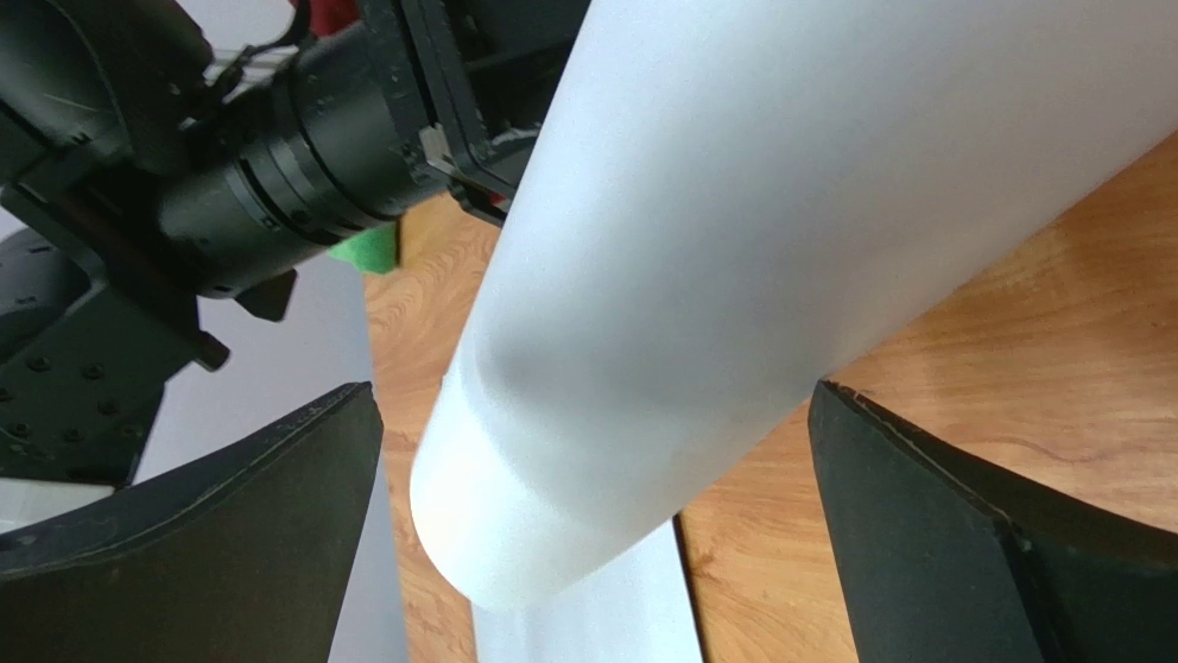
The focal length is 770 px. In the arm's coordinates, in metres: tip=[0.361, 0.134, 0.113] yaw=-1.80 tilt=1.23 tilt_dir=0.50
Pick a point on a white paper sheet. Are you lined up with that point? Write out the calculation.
White paper sheet: pixel (595, 652)
Spot straight below the gripper: (589, 404)
Gap right in the picture ≈ -0.203 m
Gap up in the picture ≈ -0.180 m
Picture right, in the arm's axes = (cos(yaw), sin(yaw)) = (cos(-1.80), sin(-1.80)) = (-0.227, -0.974)
Picture up, in the arm's axes = (-sin(yaw), cos(yaw)) = (0.974, -0.227)
Move = gap right × picture right + gap up × picture up = -0.203 × (-0.227, -0.974) + (-0.180) × (0.974, -0.227) = (-0.129, 0.239) m
Target = tip + move = (0.361, 0.134) + (-0.129, 0.239) = (0.232, 0.373) m
Distance to move = √((-0.129)² + 0.239²) = 0.272 m
Lined up (within 0.02 m)? 0.272 ≥ 0.02, so no
